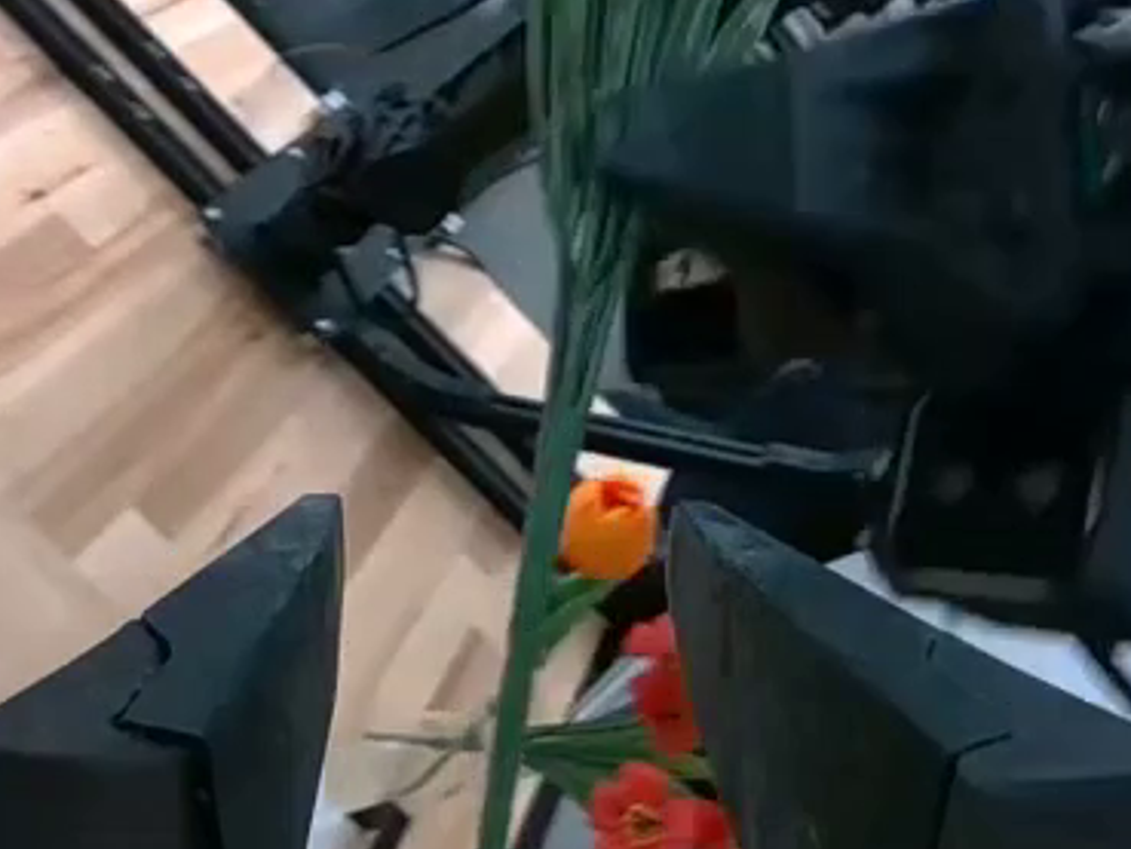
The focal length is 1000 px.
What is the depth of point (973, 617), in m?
0.194
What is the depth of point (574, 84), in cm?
15.6
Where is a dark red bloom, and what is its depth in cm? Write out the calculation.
Position in the image: (645, 816)
Edges: (593, 822), (697, 822)
Size in the image = 697 − 593 = 104 px
Actual size ≈ 3.4 cm
Depth = focal length × actual size / size in the image = 1000 × 3.4 / 104 = 32.7 cm
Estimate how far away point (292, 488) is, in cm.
63.7
